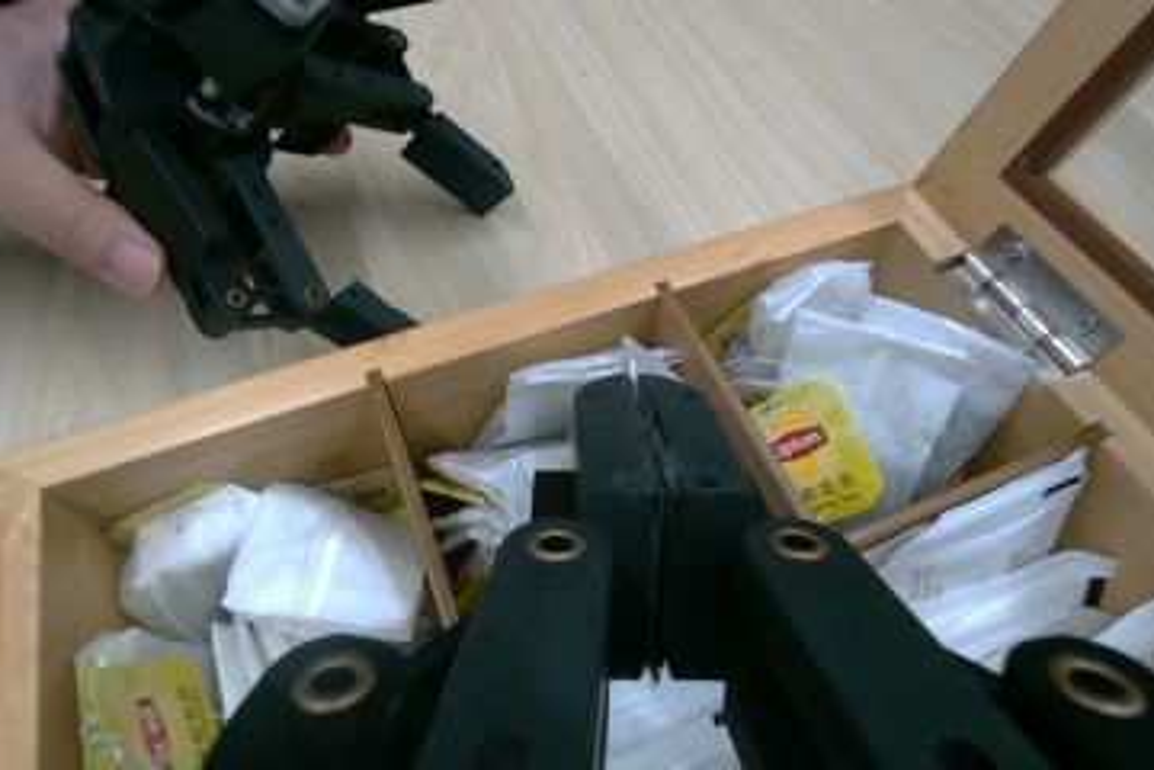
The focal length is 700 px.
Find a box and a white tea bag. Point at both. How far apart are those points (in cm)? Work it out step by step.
Box: pixel (367, 409), depth ≈ 15.6 cm
White tea bag: pixel (190, 540), depth ≈ 15.1 cm
Difference in the image plane ≈ 4.7 cm
Depth difference = 15.6 − 15.1 = 0.5 cm
Straight-line distance = √(difference in the image plane² + depth difference²) = √(4.7² + 0.5²) = 4.7 cm
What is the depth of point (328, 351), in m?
0.247
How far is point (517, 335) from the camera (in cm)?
15.7
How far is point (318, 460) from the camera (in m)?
0.164
